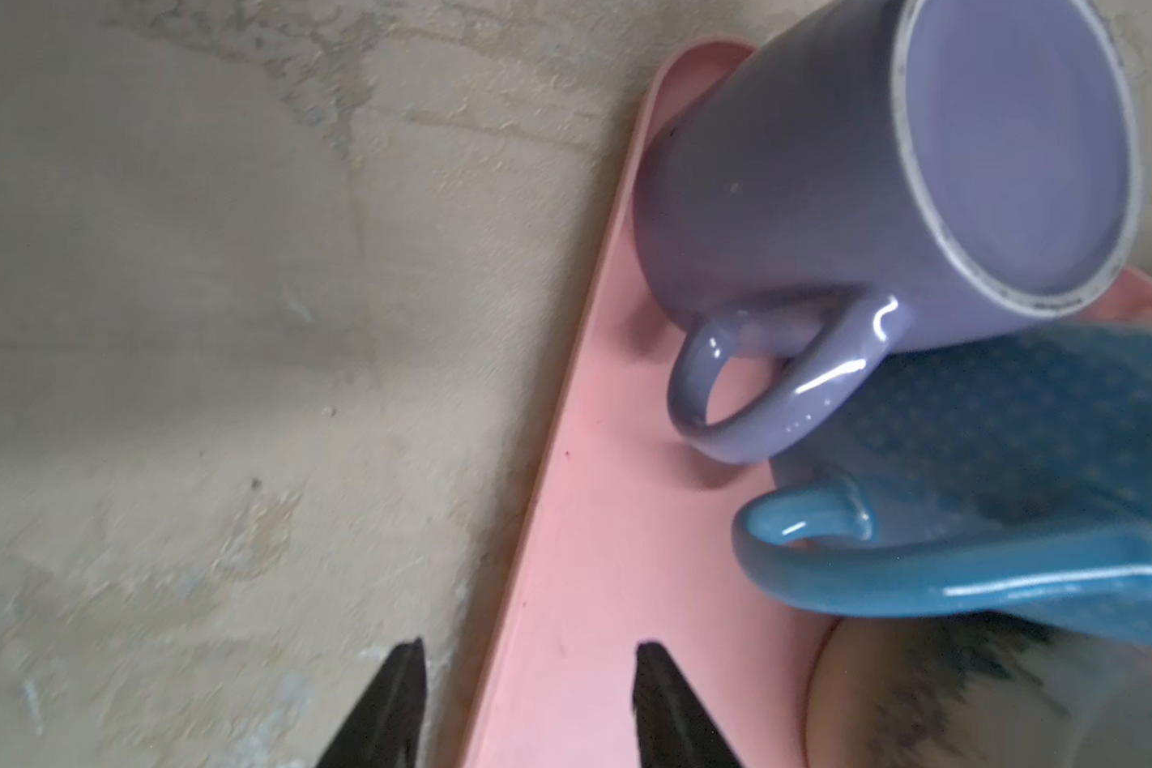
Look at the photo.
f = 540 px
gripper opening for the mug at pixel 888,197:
8 cm
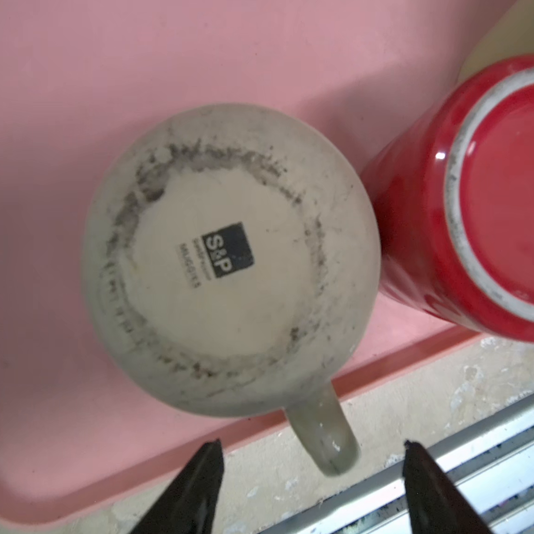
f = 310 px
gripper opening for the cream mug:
8 cm
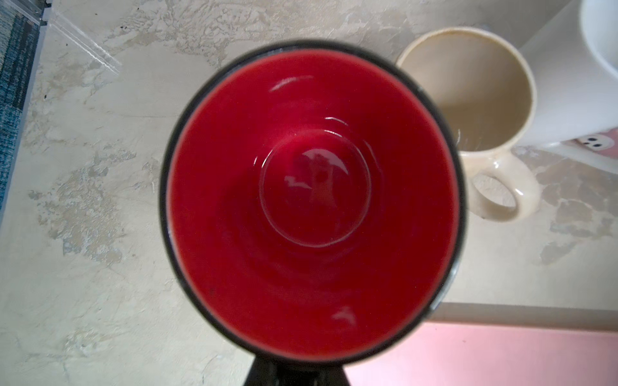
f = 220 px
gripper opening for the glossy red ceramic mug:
8 cm
